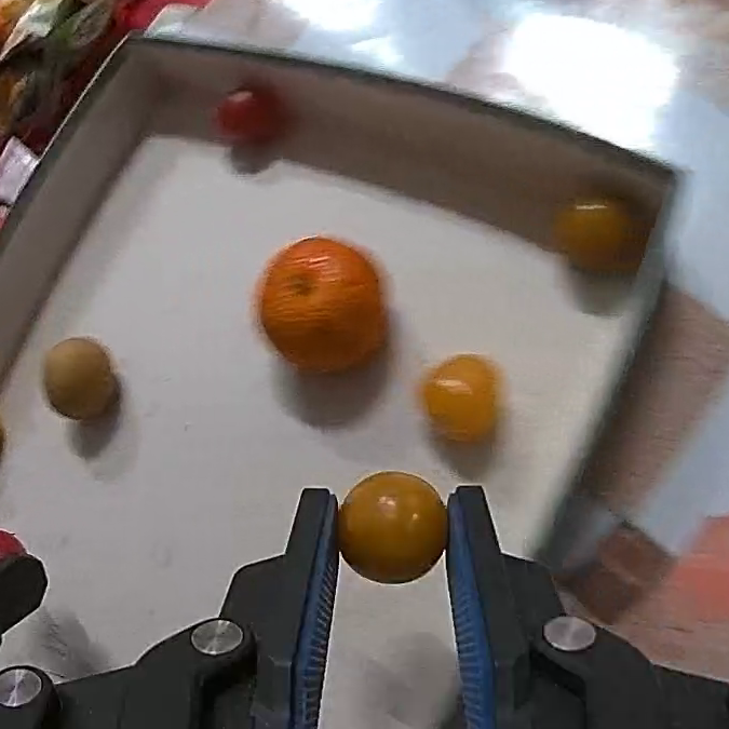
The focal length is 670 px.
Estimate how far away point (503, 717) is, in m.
0.07
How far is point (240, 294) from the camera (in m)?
0.21
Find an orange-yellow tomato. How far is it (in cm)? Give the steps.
Position in the image: (460, 392)
Opposite edges: (460, 354), (460, 442)
Size in the image = 442 - 354 = 88 px
True size: about 2.2 cm
Depth = focal length * true size / size in the image = 670 * 2.2 / 88 = 16.8 cm
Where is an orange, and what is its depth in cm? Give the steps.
Position in the image: (323, 295)
Opposite edges: (312, 238), (328, 372)
Size in the image = sqrt((328 - 312)^2 + (372 - 238)^2) = 135 px
True size: about 3.6 cm
Depth = focal length * true size / size in the image = 670 * 3.6 / 135 = 17.9 cm
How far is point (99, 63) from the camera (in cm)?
49.8
